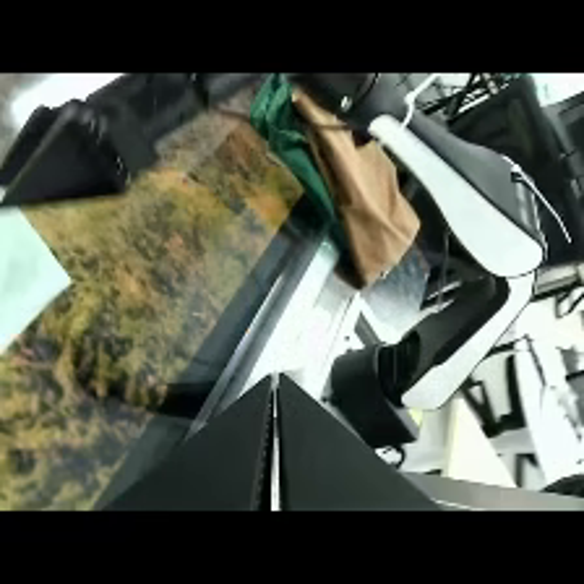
Checking: how far is the surface at <554, 121> from my camera right now? A rough figure will do.
Answer: 153 centimeters
Checking: how far is the surface at <53, 415> from my camera right now? A rough figure will do.
Answer: 53 centimeters
Checking: how far is the surface at <488, 462> from my camera right now? A rough figure will do.
Answer: 114 centimeters
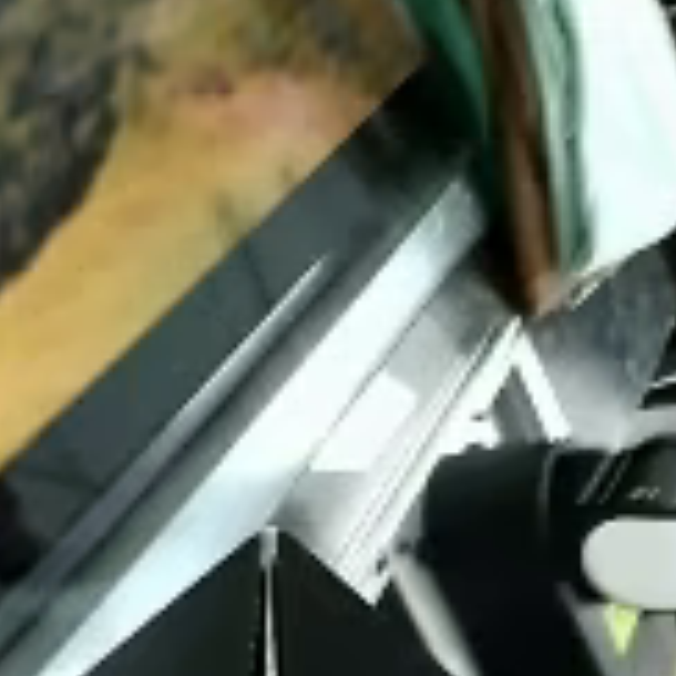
Checking: how far is the surface at <2, 274> from my camera right now? A rough figure will do.
Answer: 53 centimeters
Checking: how far is the surface at <351, 268> from my camera right now? A rough figure will do.
Answer: 75 centimeters
Checking: how far is the surface at <47, 141> from my camera right now? A rough figure will do.
Answer: 57 centimeters
